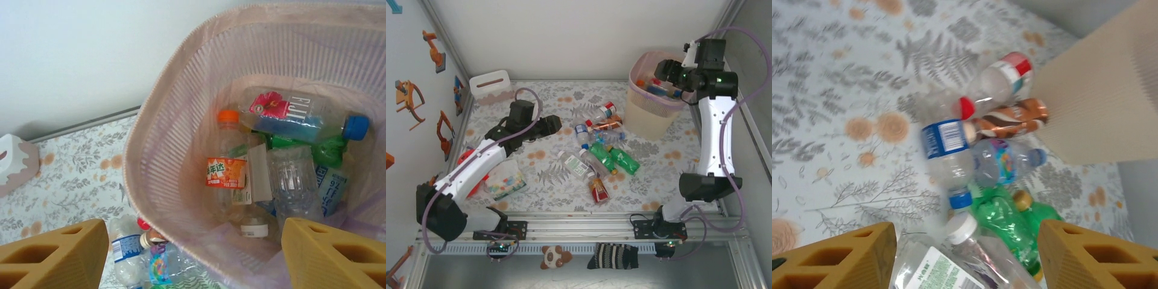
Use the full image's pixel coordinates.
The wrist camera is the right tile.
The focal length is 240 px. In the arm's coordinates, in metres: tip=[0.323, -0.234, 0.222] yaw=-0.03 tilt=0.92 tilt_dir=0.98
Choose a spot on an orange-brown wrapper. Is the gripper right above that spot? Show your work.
Orange-brown wrapper: pixel (1010, 118)
Going straight down, the gripper lands at: (859, 223)
Gap right in the image ~ 0.193 m
Gap up in the image ~ 0.151 m
Image right, in the arm's axes = (cos(yaw), sin(yaw)) = (cos(-0.03), sin(-0.03)) = (1.000, -0.030)
Image up, in the arm's axes = (-sin(yaw), cos(yaw)) = (0.030, 1.000)
Move = gap right * image right + gap up * image up = 0.193 * (1.000, -0.030) + 0.151 * (0.030, 1.000) = (0.198, 0.145) m
Goal = tip + move = (0.323, -0.234) + (0.198, 0.145) = (0.521, -0.089) m
Length of the move = sqrt(0.198**2 + 0.145**2) = 0.245 m
Lined up (within 0.02 m)? 0.245 >= 0.02, so no
